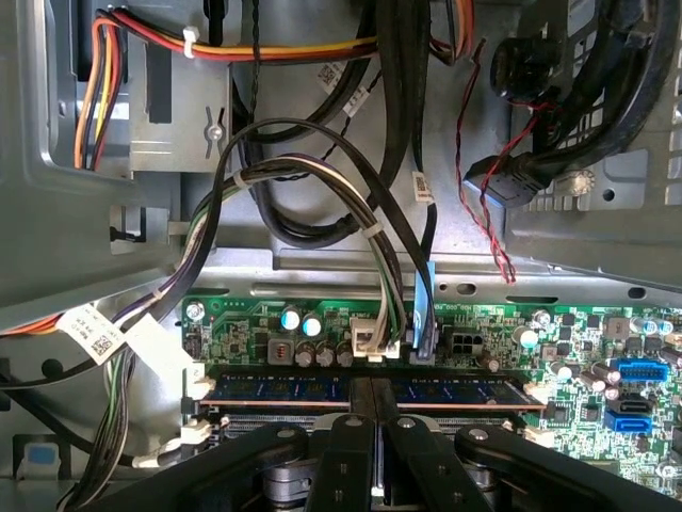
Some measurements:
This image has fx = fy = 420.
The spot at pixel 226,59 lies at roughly 5 inches from the camera.
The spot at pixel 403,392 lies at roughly 7 inches from the camera.
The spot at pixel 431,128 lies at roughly 8 inches from the camera.
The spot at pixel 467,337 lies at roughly 7 inches from the camera.
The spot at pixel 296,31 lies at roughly 7 inches from the camera.
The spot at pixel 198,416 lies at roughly 7 inches from the camera.
